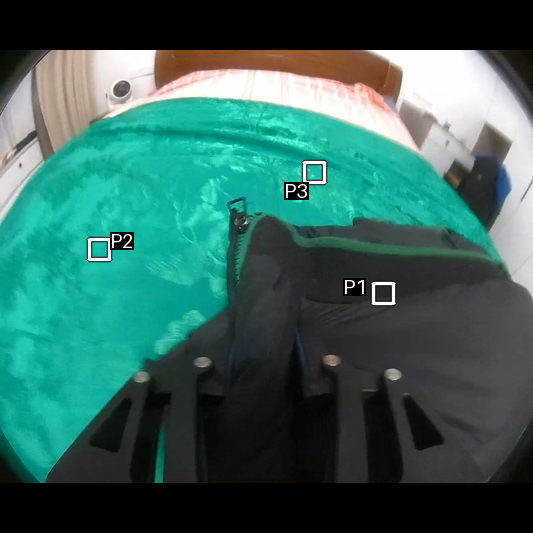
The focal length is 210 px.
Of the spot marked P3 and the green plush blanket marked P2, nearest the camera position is the green plush blanket marked P2.
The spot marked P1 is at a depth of 11.5 centimeters.
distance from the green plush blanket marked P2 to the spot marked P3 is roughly 30.8 centimeters
